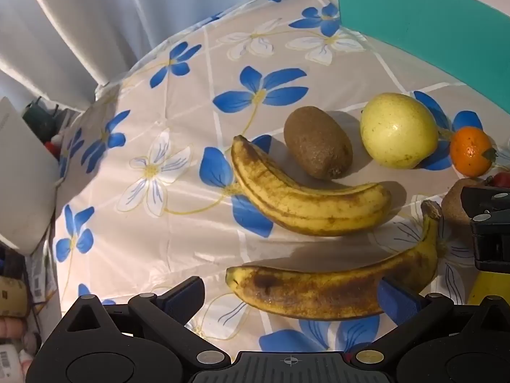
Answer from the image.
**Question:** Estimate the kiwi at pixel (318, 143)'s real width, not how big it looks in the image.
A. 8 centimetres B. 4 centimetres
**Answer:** B

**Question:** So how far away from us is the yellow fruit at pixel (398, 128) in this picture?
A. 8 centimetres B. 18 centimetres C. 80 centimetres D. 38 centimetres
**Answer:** B

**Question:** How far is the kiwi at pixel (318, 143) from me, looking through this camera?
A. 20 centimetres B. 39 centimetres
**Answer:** A

